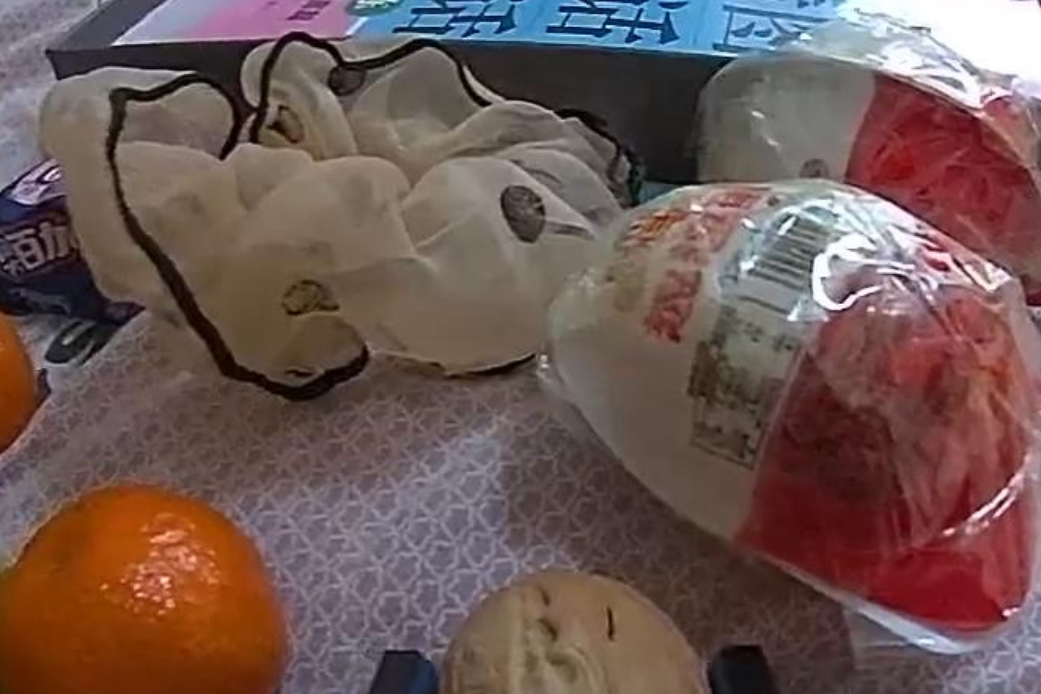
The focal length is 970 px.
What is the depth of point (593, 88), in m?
0.204
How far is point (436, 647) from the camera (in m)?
0.125
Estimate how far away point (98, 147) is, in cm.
11.1
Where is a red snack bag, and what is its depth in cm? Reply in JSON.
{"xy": [818, 375], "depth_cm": 10.5}
